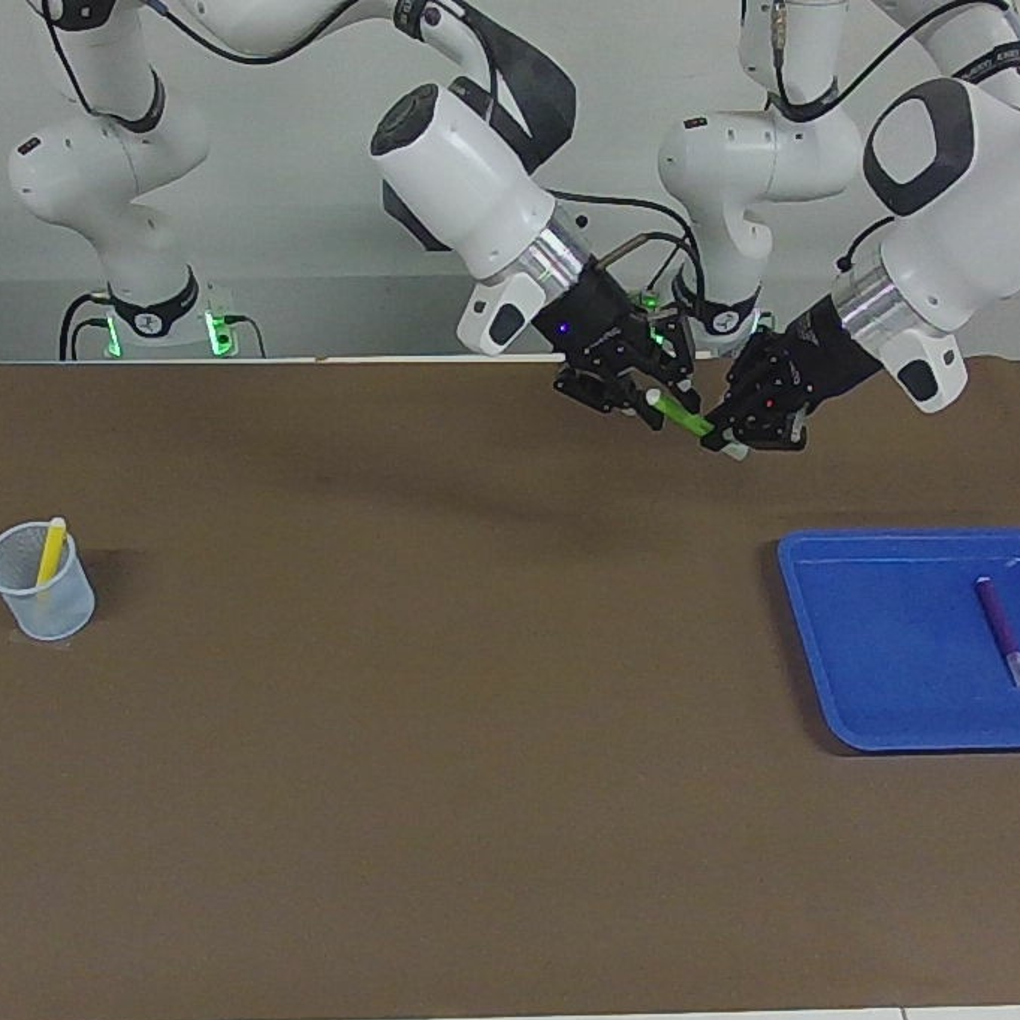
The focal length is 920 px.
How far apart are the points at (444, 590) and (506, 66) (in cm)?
53.3
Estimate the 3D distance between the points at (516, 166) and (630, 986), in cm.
68.6
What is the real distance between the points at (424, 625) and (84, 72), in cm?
68.9
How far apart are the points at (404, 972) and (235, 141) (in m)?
1.430
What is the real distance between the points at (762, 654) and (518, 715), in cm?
27.7
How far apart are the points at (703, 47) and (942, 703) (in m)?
1.168
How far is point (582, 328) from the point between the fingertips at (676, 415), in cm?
14.9
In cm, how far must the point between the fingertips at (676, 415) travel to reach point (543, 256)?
21.6
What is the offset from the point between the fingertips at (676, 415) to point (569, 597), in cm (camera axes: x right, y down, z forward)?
-7.3, 17.9, 19.1
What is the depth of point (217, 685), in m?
0.961
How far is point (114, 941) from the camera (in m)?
0.816
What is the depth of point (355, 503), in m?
1.101
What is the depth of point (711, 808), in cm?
89.5
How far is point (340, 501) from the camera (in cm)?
110.2
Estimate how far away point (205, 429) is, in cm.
116.8
